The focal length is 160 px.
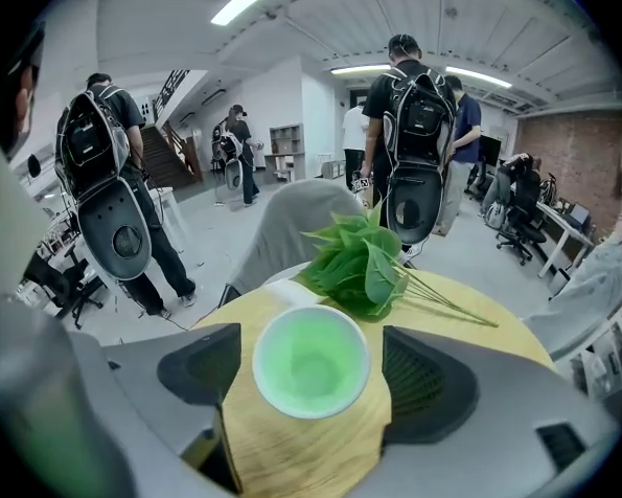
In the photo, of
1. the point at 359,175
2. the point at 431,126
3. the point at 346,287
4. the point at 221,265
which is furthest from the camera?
the point at 221,265

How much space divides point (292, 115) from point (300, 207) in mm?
3677

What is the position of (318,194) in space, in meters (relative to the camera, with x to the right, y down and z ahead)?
(0.023, -0.174, 0.484)

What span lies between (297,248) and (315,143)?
3811 mm

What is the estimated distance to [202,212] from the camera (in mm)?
2553

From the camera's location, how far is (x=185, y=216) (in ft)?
8.263

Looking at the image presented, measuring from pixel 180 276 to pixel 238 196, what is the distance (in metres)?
2.597

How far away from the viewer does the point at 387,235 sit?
17.8 cm

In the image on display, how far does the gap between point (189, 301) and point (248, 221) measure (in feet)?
4.446

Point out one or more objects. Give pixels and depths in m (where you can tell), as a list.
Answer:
- leafy sprig (362, 259): 0.172 m
- green cup (311, 361)

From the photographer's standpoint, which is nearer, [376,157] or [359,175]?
[376,157]

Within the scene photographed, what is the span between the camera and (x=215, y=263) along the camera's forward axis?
4.720 feet

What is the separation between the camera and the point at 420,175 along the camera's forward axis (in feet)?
2.271

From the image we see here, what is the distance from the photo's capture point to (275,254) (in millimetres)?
505

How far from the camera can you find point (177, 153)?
3419 mm

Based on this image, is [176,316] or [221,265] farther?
[221,265]

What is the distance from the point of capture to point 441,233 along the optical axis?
5.432 feet

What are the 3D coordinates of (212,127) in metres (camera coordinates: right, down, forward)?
(-3.035, -3.771, 3.703)
